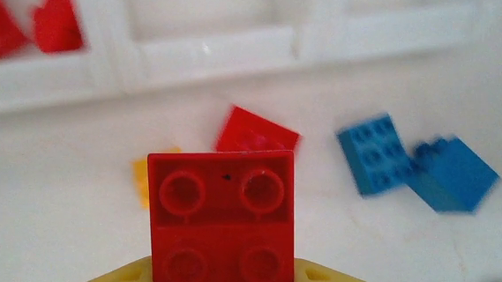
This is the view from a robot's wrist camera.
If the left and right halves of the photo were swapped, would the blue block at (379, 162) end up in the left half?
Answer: yes
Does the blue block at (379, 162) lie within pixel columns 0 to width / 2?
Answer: no
